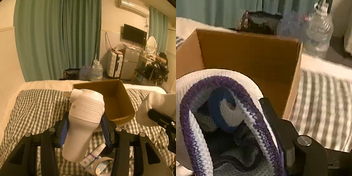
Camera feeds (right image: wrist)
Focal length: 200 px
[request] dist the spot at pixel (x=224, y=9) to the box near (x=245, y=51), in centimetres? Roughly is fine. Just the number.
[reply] 142
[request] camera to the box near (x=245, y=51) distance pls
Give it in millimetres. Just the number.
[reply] 401
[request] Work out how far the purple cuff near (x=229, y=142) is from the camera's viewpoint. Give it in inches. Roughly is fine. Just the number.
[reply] 4
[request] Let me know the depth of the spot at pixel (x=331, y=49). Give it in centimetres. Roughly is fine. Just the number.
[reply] 192
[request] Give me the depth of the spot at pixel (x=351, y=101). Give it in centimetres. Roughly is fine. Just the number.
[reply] 40
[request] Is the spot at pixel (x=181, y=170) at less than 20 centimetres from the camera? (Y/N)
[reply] N
